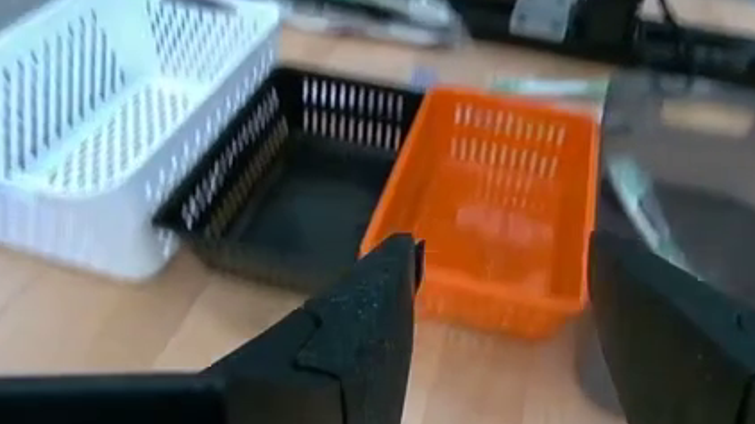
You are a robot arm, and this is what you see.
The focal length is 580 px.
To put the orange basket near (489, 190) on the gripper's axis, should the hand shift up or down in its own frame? down
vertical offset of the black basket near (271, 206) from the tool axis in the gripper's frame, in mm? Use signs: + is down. 106
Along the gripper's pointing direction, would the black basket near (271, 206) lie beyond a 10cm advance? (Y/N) Y
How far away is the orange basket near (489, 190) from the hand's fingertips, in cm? 28.5
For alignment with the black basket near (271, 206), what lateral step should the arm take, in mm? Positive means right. -123
